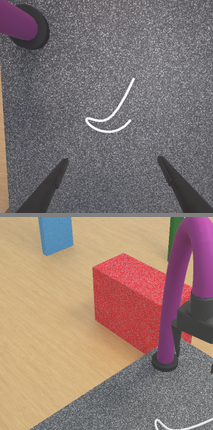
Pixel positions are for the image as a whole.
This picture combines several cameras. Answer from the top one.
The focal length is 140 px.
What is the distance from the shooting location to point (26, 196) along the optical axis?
0.471 metres

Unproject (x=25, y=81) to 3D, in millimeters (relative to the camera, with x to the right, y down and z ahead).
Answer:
(-207, -64, 369)

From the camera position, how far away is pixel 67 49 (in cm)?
34.4

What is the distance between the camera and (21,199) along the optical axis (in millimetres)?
475

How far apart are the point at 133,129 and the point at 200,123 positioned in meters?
0.188

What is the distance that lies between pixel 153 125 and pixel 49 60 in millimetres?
323

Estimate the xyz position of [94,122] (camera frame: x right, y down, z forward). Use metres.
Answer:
(-0.033, 0.046, 0.391)

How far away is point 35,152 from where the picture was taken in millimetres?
425

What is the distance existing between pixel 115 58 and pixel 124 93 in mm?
90

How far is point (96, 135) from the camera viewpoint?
40.2 centimetres

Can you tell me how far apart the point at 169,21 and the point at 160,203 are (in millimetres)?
543

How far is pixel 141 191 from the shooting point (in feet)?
1.472

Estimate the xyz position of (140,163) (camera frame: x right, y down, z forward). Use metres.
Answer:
(0.105, 0.173, 0.420)

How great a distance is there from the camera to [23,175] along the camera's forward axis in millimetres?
449

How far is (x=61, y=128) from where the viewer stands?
400 millimetres

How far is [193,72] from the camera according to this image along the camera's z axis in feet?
1.123

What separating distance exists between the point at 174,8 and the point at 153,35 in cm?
7.1
